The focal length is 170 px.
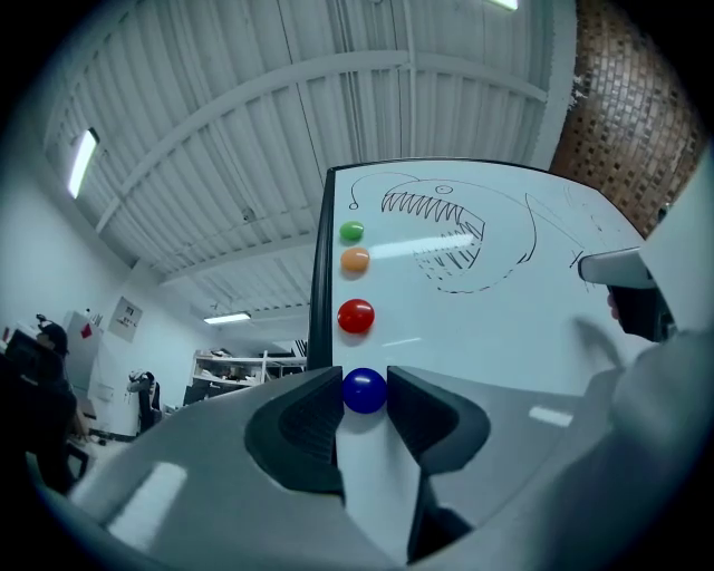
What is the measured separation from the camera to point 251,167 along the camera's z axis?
1.185 m

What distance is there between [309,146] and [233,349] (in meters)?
4.370

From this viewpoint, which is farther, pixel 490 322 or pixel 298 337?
pixel 298 337

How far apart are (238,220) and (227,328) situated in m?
2.852

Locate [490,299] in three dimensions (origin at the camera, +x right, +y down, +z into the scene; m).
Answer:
(0.116, 0.014, 0.128)

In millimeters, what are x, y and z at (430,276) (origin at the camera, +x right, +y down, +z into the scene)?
(66, -7, 152)

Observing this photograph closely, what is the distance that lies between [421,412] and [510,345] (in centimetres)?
10.1

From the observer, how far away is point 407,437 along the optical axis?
2.80 inches

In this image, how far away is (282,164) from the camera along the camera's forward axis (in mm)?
1225

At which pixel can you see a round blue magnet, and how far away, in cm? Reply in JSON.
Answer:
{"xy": [364, 390], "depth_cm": 9.6}

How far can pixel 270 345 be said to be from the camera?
3.346 meters

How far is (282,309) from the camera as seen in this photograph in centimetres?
308.2

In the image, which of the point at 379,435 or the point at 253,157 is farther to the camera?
the point at 253,157

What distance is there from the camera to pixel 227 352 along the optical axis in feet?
10.815

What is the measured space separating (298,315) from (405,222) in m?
3.108

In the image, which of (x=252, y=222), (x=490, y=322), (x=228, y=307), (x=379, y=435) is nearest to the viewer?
(x=379, y=435)

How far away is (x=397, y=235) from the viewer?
0.621 feet

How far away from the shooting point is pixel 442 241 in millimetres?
176
